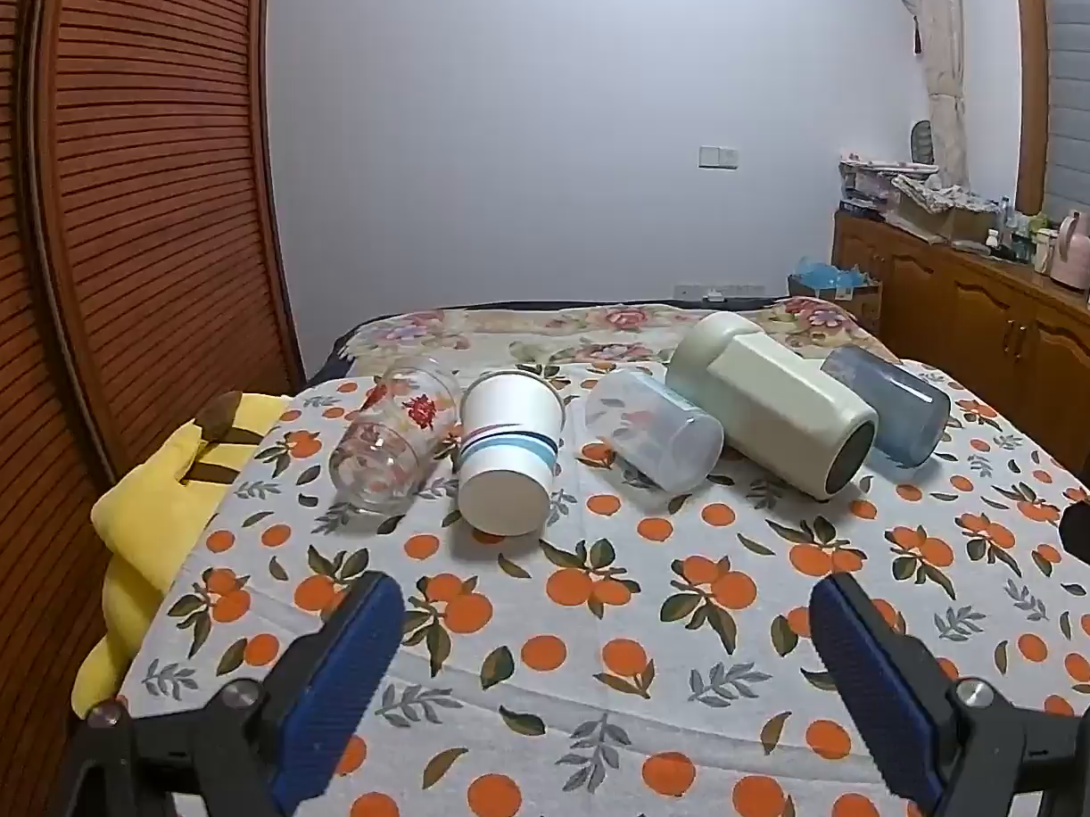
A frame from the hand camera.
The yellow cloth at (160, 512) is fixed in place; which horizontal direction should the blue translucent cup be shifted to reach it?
left

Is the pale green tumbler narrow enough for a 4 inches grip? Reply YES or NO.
YES

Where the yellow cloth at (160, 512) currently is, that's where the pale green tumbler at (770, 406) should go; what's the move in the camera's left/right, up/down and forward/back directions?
21.0 inches to the left, 3.8 inches down and 2.6 inches forward

